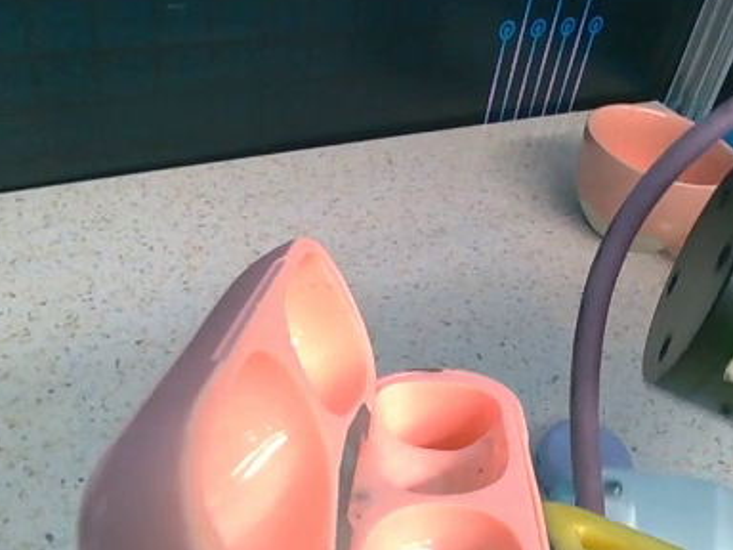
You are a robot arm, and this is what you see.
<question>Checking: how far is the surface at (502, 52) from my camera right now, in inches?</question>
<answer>25.9 in, roughly.</answer>
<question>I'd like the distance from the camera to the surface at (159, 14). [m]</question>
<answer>The surface at (159, 14) sits about 0.493 m away.</answer>
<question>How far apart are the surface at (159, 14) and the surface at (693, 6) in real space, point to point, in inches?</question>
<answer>It comes to 21.7 in.</answer>
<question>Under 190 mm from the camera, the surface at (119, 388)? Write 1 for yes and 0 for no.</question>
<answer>0</answer>
